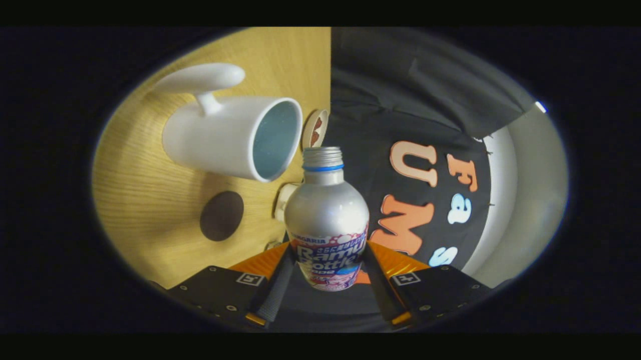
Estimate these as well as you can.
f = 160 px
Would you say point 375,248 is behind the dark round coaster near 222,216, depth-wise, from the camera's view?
No
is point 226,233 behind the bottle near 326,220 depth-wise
Yes
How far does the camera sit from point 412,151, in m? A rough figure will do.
0.74m
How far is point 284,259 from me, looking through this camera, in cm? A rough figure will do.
11cm
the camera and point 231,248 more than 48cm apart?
No
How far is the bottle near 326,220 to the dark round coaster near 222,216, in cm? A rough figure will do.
20cm
